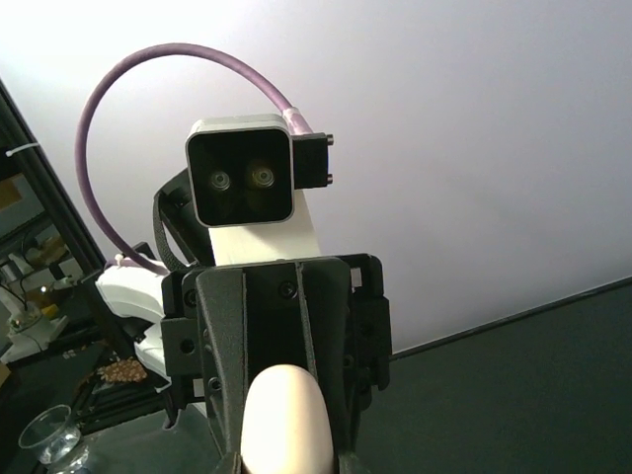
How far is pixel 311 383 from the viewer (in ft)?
0.379

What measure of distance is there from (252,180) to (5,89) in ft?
1.996

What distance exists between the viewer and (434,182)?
66.5cm

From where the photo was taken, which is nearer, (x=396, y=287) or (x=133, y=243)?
(x=133, y=243)

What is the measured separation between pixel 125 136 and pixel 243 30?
22.7cm

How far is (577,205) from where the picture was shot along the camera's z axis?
2.298 ft

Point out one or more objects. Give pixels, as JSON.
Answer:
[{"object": "clear cup", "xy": [49, 434]}]

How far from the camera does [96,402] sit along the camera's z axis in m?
0.874

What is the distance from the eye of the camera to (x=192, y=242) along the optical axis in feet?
0.811

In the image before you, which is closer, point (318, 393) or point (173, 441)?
point (318, 393)

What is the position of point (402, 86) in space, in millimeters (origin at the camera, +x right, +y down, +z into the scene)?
(120, -210, 609)

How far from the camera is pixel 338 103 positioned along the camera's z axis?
611 mm

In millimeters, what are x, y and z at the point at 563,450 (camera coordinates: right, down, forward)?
(273, 238, 493)

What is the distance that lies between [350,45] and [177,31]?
0.233 meters

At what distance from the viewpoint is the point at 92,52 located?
1.827 feet

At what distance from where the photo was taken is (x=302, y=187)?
0.182 metres

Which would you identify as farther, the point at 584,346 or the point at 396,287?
the point at 396,287

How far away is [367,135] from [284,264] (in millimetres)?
499
